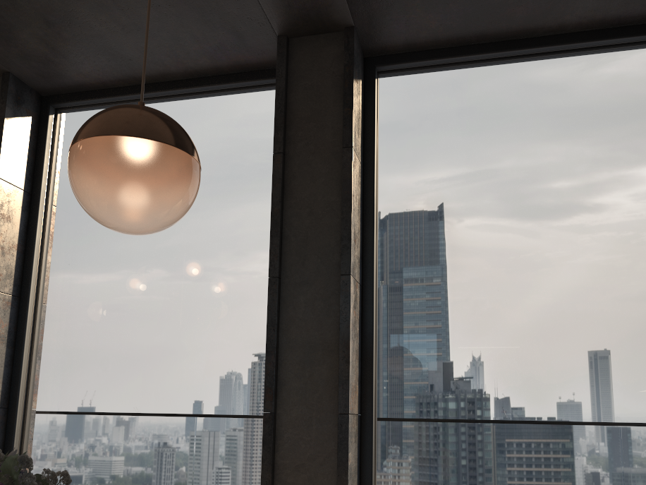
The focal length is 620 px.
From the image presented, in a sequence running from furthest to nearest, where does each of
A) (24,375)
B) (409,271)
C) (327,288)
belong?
1. (24,375)
2. (409,271)
3. (327,288)

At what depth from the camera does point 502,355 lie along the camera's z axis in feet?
9.05

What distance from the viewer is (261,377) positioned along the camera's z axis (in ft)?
9.86

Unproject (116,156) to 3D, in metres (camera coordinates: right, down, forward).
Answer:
(-0.35, -0.14, 1.08)

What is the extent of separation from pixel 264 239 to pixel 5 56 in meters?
1.66

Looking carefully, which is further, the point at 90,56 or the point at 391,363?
the point at 90,56

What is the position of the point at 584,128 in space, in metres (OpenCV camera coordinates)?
(1.22, -0.52, 2.95)

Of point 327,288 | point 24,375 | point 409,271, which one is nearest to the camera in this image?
point 327,288

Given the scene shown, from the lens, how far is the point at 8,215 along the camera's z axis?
340 cm

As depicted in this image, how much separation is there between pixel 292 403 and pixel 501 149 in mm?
1549

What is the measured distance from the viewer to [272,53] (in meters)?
3.29

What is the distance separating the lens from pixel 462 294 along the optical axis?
9.44 feet

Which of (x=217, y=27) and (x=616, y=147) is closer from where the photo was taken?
(x=616, y=147)

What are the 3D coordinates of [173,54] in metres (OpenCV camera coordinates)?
(-0.77, -0.96, 3.32)

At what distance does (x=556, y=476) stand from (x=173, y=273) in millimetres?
2091

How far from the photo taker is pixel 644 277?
106 inches

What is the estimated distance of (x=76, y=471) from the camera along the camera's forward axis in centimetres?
311

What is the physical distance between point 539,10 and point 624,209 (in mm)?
972

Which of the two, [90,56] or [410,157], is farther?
[90,56]

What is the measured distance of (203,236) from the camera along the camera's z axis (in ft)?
10.8

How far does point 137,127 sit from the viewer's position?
1.10 m

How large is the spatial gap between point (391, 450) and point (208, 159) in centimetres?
179

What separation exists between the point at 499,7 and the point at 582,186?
34.9 inches
